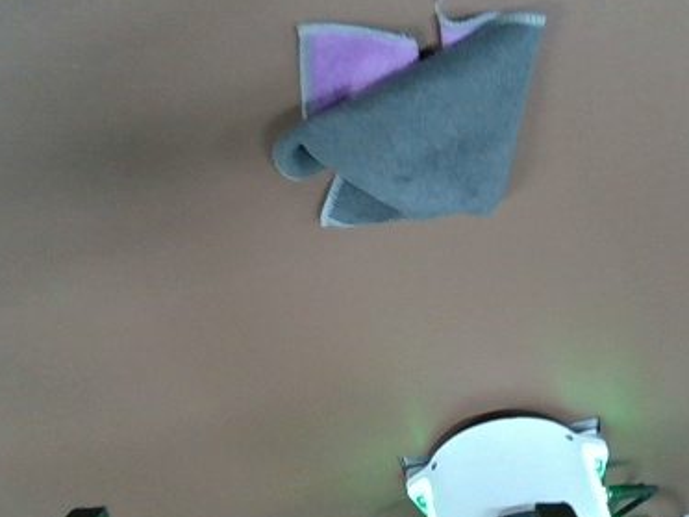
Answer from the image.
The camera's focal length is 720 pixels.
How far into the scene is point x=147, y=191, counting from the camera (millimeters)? roughly 478 millimeters
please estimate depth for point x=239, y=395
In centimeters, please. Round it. roughly 61 centimeters
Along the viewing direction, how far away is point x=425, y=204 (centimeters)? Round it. roughly 44 centimeters
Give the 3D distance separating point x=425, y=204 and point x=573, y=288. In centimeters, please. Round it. roughly 17 centimeters
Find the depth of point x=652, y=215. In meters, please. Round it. roughly 0.50 meters
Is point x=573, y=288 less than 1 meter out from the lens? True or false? true
